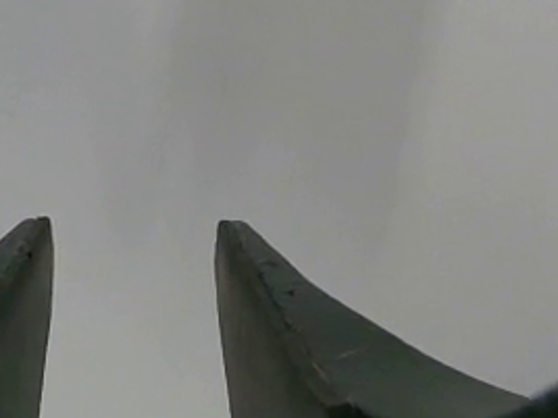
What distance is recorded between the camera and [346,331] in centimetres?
9.6

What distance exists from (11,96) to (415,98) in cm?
15.3

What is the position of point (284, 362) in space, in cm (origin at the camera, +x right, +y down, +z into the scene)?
(0.0, 1.6, 9.1)

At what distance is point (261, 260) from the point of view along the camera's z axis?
12.1 cm

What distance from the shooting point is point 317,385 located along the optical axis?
8.0 cm

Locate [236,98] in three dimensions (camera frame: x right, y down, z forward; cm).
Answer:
(-1.6, -4.2, 30.6)

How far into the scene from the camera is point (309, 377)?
84 mm

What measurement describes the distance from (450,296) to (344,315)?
0.223 metres

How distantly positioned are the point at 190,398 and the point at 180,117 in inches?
4.32

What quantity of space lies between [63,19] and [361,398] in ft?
0.847

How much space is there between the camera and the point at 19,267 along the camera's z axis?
11.2 centimetres

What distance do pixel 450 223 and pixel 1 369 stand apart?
24.0cm

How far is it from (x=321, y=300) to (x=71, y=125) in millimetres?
221

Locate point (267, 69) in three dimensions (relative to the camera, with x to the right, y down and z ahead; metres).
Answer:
(-0.005, -0.052, 0.305)

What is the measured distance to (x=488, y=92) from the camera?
308 mm

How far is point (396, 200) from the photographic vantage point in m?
0.313

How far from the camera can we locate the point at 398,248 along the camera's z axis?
31.6 centimetres

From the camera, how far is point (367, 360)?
87 mm
